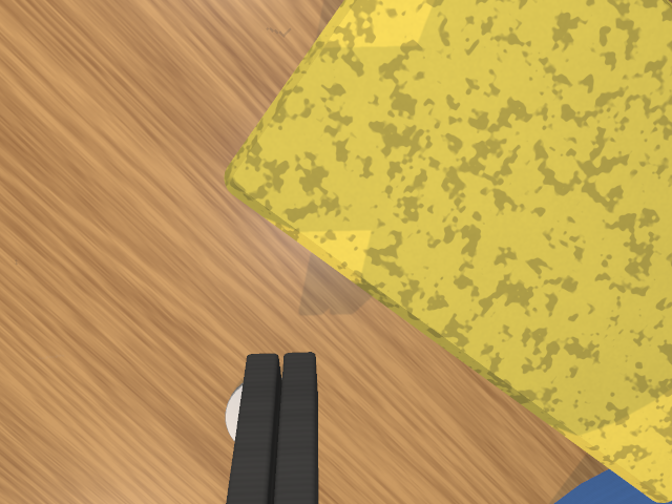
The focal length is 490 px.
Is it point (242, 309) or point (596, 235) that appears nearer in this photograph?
point (596, 235)

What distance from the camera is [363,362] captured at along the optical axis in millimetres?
119

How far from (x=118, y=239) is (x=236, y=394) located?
46 mm

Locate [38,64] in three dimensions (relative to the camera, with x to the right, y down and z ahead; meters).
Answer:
(-0.065, -0.041, 0.107)

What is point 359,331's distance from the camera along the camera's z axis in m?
0.12

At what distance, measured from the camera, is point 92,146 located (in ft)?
0.36

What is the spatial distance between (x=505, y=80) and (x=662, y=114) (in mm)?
28

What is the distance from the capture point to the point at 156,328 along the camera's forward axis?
0.383 ft

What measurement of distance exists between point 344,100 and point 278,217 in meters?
0.02

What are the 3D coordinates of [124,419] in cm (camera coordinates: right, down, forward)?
(-5.2, 4.1, 12.0)

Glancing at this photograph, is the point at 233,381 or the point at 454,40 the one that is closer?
the point at 454,40

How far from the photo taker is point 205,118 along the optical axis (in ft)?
0.36

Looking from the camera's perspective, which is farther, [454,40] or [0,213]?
[0,213]

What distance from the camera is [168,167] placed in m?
0.11

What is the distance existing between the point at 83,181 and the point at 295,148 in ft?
0.19

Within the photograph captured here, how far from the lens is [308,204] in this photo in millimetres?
85

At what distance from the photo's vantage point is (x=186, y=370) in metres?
0.12
